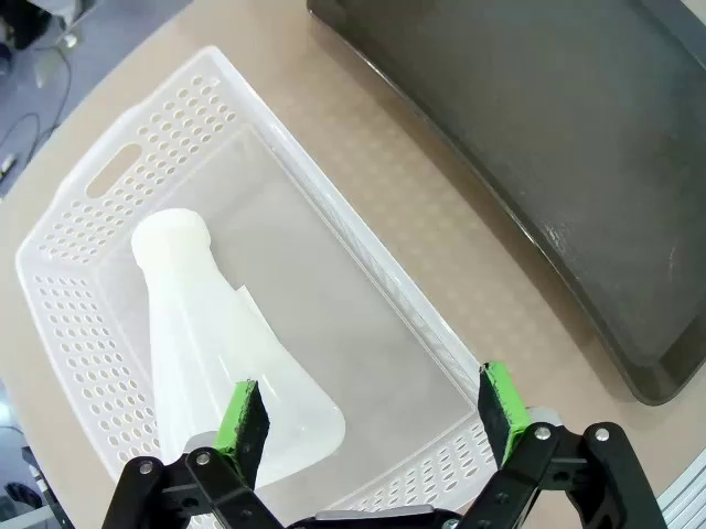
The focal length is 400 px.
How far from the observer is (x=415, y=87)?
0.836ft

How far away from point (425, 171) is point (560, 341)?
5.57 inches

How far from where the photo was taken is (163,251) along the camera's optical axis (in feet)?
0.697

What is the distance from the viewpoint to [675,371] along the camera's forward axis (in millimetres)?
197

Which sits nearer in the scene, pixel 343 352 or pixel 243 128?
pixel 343 352

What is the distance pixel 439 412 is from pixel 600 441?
0.155m

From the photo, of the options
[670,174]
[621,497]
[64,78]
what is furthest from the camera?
[64,78]

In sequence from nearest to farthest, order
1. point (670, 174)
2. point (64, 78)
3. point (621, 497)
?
point (621, 497), point (670, 174), point (64, 78)

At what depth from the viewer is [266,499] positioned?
244 millimetres

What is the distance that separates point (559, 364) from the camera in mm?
227

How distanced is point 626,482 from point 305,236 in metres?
0.226

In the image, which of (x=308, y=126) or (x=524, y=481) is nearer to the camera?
(x=524, y=481)

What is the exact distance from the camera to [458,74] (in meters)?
0.251

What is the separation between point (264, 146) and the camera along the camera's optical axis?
271 mm

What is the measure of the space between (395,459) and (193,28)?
38.5 cm

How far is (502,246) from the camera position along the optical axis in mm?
242

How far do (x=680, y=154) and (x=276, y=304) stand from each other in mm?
319

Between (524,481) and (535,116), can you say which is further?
(535,116)

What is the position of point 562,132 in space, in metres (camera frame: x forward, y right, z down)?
(0.236, 0.142, -0.093)

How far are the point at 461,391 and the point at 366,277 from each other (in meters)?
0.093

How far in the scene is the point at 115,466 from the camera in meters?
0.188

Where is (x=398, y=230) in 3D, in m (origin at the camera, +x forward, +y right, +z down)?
(0.251, 0.029, -0.025)

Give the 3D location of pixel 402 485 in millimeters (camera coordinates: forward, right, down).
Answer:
(212, 29, 127)
